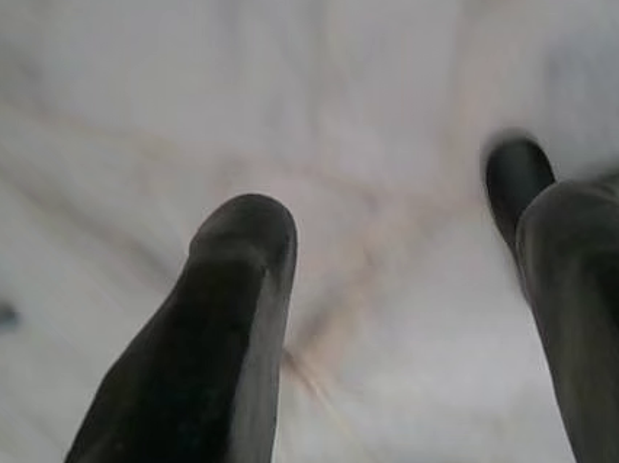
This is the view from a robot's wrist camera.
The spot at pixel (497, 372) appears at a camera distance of 0.609m.
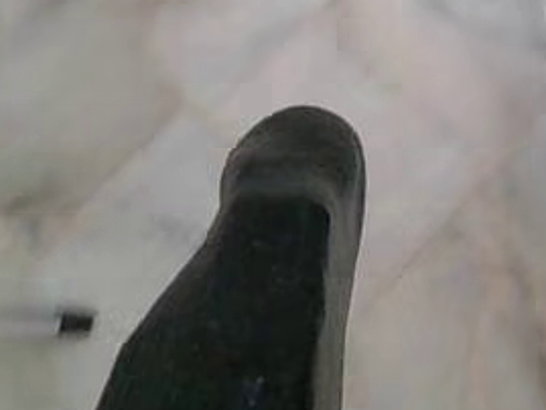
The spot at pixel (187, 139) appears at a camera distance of 0.879m.
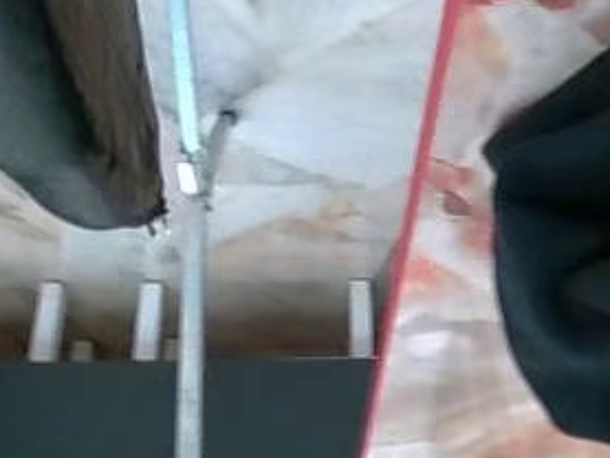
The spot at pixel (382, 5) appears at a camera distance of 1.196m.
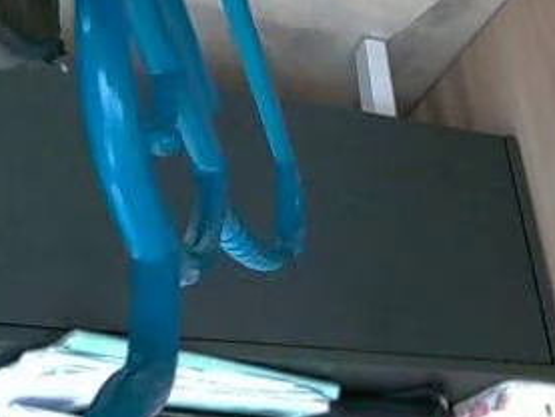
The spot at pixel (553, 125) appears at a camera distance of 1.036m.
